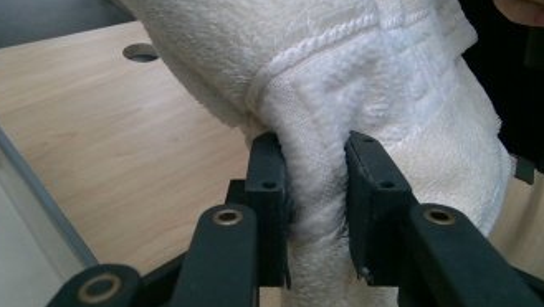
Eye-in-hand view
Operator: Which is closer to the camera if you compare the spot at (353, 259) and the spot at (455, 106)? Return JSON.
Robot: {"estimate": "spot at (353, 259)"}
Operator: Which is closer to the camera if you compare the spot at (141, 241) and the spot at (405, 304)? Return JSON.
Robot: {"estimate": "spot at (405, 304)"}
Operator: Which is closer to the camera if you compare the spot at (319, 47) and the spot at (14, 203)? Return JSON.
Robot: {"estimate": "spot at (319, 47)"}
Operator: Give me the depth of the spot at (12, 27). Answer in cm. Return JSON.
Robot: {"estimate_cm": 147.8}
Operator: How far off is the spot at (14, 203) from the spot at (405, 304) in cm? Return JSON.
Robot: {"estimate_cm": 30.3}
